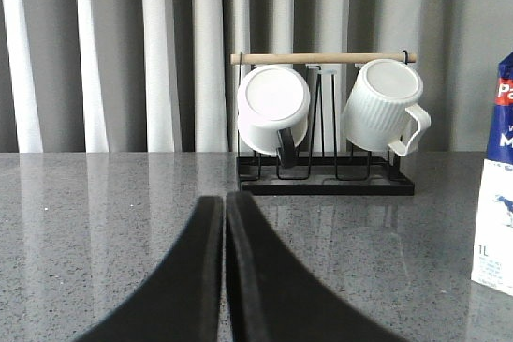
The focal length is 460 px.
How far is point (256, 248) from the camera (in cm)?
8.5
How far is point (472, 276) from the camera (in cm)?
39.0
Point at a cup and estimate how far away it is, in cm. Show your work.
Location: (381, 106)
Opposite edges: (373, 150), (408, 67)
Apparent span = sqrt((408 - 373)^2 + (150 - 67)^2) = 90 px
Physical span ≈ 11.4 cm
Depth = focal length * physical span / apparent span = 460 * 11.4 / 90 = 58.3 cm
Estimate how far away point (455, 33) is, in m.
0.790
